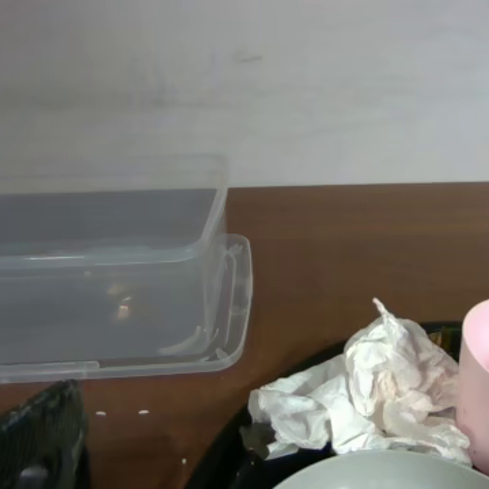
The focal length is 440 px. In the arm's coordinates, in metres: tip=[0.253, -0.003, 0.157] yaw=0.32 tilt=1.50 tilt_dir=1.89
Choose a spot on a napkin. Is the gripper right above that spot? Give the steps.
Napkin: pixel (363, 394)
Going straight down, the gripper lands: below the picture
Error right in the picture ≈ 0.035 m
Error up in the picture ≈ 0.112 m
Picture right, in the arm's axes = (cos(yaw), sin(yaw)) = (cos(0.32), sin(0.32)) = (0.949, 0.315)
Picture up, in the arm's axes = (-sin(yaw), cos(yaw)) = (-0.315, 0.949)
Move = error right × picture right + error up × picture up = 0.035 × (0.949, 0.315) + 0.112 × (-0.315, 0.949) = (-0.002, 0.117) m
Goal = tip + move = (0.253, -0.003) + (-0.002, 0.117) = (0.251, 0.114) m
Length of the move = √((-0.002)² + 0.117²) = 0.117 m
Lined up (within 0.02 m)? 0.117 ≥ 0.02, so no
